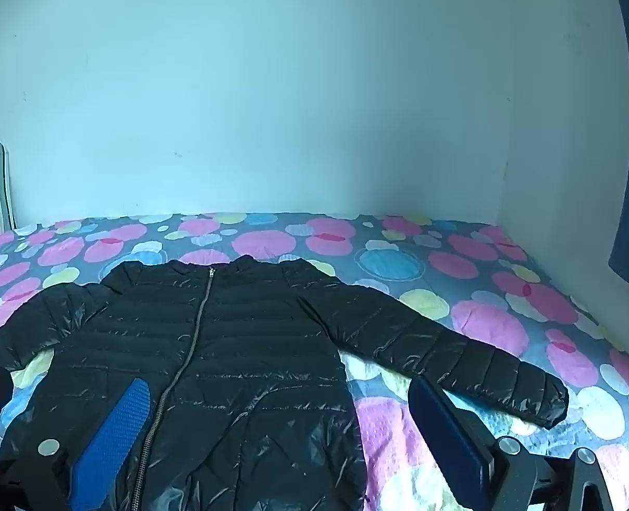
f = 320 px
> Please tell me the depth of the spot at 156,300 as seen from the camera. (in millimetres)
Somewhere near 492 mm.
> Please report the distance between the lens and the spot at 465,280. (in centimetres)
About 67.2 cm from the camera.
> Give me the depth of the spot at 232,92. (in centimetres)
It's about 83.2 cm away.
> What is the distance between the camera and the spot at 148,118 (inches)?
32.6 in.
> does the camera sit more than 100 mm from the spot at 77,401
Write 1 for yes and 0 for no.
1
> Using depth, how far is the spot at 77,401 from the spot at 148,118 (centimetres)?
Estimated: 85.5 cm.
